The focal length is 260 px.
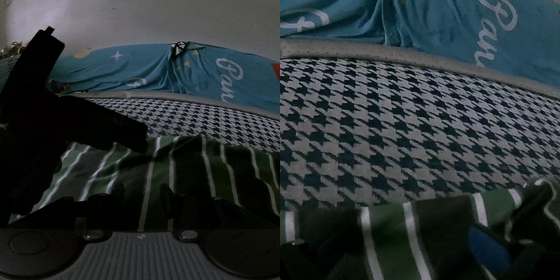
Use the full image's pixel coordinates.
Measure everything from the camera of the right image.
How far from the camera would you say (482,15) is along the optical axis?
0.368 meters

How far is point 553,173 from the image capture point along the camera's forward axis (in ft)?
0.865

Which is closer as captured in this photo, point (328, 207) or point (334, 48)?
point (328, 207)

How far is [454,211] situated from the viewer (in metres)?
0.169

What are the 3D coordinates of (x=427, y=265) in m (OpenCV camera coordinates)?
(0.005, 0.073, 0.143)

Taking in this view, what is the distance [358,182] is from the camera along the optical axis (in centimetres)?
18.6

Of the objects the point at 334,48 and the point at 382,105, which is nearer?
the point at 382,105

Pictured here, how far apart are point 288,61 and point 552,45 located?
17.03 inches

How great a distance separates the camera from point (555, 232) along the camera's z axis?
17.5 cm

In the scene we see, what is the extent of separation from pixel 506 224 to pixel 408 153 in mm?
98

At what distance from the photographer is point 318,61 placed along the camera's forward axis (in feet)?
0.983

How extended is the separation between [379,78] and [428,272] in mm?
223

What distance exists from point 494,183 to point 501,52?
262 mm

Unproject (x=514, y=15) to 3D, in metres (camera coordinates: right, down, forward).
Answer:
(0.154, -0.207, 0.382)

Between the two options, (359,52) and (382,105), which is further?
(359,52)

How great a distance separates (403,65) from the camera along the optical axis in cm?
34.6

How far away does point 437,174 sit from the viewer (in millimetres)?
215
